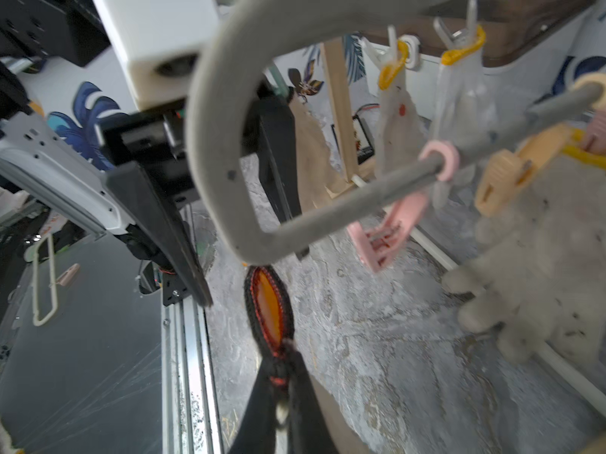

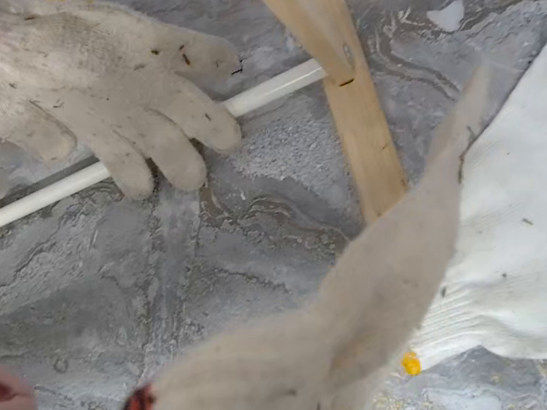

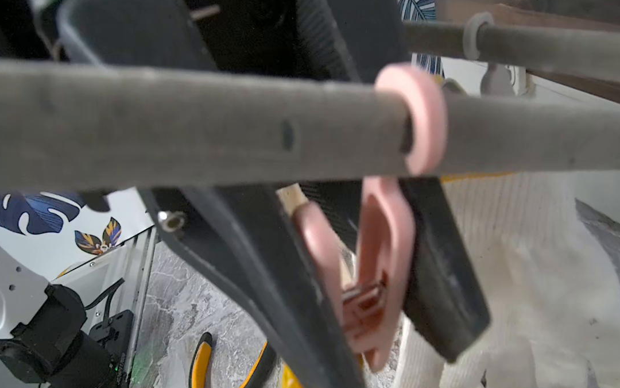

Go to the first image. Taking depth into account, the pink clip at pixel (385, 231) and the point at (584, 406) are 31.6 centimeters apart.
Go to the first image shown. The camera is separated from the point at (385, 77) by 27.5 centimeters.
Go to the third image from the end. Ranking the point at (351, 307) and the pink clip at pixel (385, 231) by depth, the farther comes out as the point at (351, 307).
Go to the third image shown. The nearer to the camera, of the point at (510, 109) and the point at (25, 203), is the point at (510, 109).
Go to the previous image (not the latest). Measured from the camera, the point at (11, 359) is 42.7 centimeters away.
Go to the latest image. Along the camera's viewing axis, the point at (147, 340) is 52.6 centimeters out.
